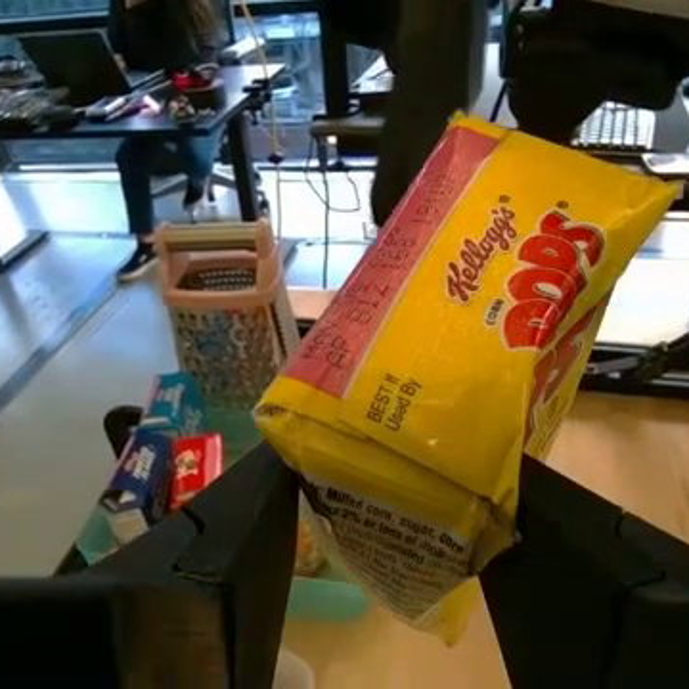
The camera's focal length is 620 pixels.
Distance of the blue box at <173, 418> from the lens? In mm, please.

The blue box at <173, 418> sits about 547 millimetres away.

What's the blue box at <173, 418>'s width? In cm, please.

6.0 centimetres or so.

